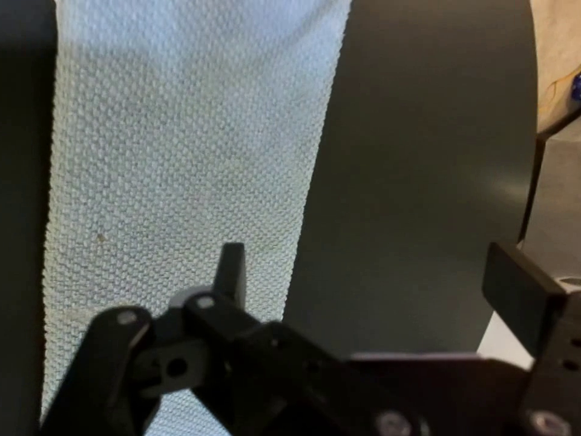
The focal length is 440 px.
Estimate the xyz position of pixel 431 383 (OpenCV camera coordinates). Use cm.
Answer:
(2.8, 3.3, 8.9)

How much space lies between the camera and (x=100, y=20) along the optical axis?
0.661 ft

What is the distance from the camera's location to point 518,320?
140 millimetres

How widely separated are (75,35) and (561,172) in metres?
2.441

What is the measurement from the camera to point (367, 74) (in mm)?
331

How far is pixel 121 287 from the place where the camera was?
25.9 cm

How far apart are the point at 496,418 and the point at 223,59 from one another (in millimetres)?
222

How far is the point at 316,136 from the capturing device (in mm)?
311

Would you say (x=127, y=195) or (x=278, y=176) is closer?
(x=127, y=195)

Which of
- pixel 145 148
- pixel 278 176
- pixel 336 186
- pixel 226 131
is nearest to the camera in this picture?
pixel 145 148

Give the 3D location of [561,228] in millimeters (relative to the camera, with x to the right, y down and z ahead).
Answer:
(1377, 54, 2274)

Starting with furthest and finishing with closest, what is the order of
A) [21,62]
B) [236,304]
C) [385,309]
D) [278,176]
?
[385,309], [278,176], [21,62], [236,304]

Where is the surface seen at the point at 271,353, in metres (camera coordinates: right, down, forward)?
(-0.004, 0.027, 0.088)

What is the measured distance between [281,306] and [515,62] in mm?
351

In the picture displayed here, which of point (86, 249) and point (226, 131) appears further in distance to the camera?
point (226, 131)

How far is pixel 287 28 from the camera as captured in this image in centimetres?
26.6

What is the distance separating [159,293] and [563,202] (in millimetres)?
2416

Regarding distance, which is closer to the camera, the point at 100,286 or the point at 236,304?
the point at 236,304

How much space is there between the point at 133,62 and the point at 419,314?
449mm

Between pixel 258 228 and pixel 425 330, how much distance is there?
0.357 metres

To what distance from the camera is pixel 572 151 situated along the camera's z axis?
6.928 ft

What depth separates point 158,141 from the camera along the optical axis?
240 mm

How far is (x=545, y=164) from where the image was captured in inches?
87.77
